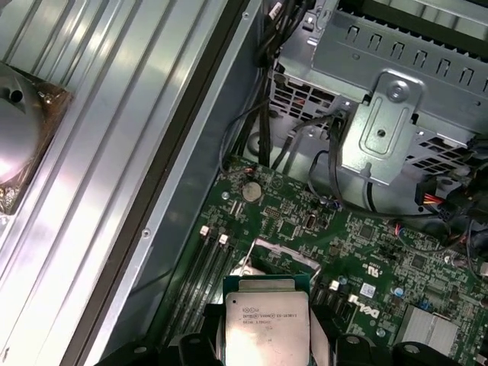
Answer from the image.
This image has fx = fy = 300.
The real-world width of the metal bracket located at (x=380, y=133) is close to 2 inches.
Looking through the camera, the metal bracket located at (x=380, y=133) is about 9 inches away.
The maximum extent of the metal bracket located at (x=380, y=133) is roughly 3 inches.
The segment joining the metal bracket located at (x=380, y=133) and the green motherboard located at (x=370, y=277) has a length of 6 inches.
